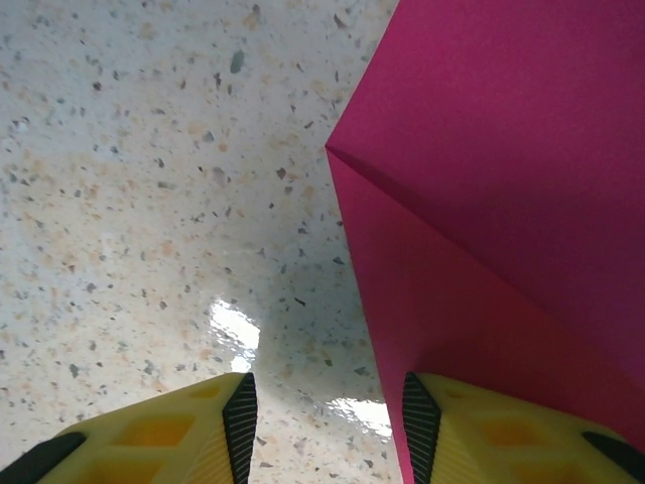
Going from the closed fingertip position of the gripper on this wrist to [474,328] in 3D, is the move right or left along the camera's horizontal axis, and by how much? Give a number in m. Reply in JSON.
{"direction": "right", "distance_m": 0.034}

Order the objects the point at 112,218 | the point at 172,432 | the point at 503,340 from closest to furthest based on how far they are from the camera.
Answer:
the point at 172,432 < the point at 503,340 < the point at 112,218

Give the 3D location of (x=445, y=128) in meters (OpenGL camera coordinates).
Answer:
(0.027, 0.026, -0.087)

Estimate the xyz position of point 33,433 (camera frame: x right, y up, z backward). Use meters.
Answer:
(-0.097, -0.062, -0.130)

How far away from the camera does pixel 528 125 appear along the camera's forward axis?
8.4cm

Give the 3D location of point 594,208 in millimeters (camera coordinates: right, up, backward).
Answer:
(58, 8, -83)

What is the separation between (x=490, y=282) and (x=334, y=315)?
0.127ft

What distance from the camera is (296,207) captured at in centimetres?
10.0

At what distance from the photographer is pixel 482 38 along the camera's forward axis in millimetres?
83

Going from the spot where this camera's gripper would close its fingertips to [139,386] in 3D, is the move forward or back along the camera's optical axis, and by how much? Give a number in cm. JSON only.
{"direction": "forward", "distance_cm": 2.6}

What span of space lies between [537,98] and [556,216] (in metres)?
0.03

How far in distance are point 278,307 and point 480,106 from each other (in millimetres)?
68

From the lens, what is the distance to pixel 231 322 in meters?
0.11

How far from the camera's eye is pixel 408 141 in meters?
0.09

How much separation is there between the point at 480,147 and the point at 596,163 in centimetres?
2.4

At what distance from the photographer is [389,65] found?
8.9 cm

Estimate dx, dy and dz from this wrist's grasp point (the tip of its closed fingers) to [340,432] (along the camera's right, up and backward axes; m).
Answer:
(0.003, -0.016, -0.014)

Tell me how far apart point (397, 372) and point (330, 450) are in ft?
0.10

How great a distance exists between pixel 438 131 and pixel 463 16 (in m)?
0.03

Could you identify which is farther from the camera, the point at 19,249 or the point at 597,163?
the point at 19,249

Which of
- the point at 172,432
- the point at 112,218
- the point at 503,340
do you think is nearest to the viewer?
the point at 172,432

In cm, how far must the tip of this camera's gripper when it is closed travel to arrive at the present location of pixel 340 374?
1.2

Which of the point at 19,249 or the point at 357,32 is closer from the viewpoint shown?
the point at 357,32

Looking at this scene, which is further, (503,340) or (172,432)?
(503,340)

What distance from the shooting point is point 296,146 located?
98 mm

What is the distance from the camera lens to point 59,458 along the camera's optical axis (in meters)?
0.06

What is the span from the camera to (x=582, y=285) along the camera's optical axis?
86 millimetres
